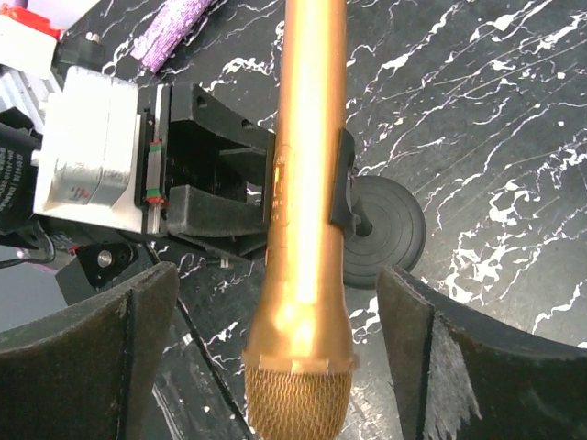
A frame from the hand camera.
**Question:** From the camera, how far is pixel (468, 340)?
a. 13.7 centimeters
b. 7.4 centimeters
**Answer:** b

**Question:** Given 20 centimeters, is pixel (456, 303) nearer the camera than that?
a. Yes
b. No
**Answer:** a

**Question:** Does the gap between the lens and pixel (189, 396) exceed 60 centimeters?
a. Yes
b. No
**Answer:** b

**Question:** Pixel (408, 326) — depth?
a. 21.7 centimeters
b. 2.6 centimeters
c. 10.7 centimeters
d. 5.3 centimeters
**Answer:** c

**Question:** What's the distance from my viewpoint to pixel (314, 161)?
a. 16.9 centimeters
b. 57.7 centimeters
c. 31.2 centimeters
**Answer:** a

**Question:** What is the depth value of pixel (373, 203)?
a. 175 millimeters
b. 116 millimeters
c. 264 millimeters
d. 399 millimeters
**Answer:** d

